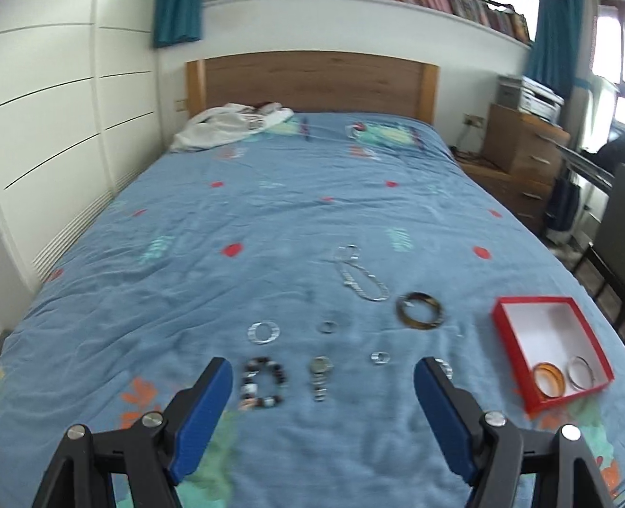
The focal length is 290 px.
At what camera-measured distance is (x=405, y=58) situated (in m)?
1.45

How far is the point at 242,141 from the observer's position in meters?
1.27

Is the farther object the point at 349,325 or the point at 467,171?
the point at 467,171

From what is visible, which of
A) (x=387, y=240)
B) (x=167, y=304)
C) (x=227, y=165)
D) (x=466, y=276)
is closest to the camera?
(x=167, y=304)

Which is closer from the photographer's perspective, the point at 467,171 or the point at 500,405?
the point at 500,405

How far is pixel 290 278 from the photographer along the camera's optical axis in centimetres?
49.4

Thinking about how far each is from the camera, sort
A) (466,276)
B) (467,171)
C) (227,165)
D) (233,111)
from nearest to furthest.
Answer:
1. (466,276)
2. (227,165)
3. (233,111)
4. (467,171)

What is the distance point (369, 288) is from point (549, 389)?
0.35 metres

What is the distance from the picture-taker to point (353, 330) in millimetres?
408

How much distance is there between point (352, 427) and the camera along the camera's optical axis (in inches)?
11.53

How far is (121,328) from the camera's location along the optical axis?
0.39 m

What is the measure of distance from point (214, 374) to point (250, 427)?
25.2 cm

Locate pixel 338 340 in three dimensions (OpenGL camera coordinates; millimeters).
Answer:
(36, -121, -395)

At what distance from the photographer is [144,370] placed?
1.110 ft

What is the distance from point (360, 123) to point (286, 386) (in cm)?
135.8

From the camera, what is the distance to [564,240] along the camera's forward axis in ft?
4.91

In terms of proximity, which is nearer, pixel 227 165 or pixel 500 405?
pixel 500 405

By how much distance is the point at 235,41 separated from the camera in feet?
4.65

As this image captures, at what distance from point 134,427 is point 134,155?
6.005 feet

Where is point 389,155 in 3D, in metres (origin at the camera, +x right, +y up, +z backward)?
(0.336, 0.445, -1.210)

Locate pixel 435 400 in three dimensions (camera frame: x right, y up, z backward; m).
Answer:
(0.042, -0.050, -0.085)

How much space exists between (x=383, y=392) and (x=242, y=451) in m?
0.19

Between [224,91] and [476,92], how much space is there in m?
1.66
